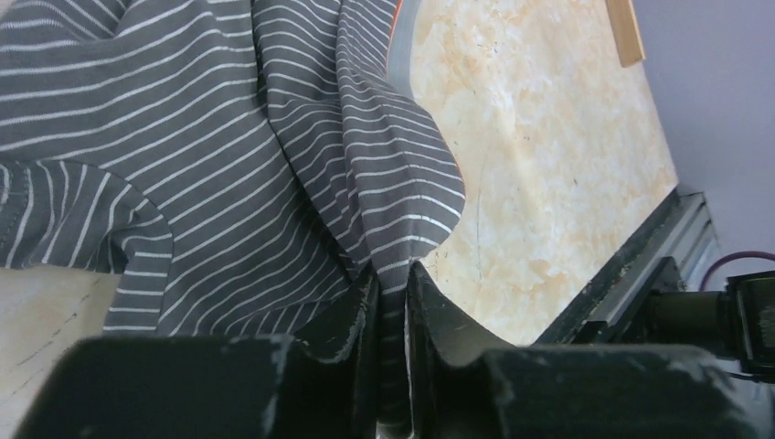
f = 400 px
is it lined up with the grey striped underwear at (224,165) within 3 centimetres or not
no
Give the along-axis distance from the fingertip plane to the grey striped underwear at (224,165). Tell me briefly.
Something like 2.9 centimetres.
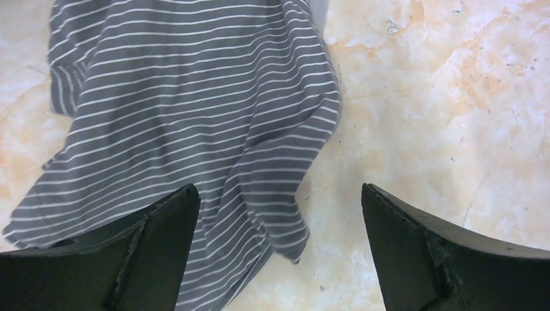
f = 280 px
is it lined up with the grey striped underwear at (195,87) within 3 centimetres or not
no
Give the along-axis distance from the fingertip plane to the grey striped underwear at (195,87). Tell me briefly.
Something like 7.3 centimetres.
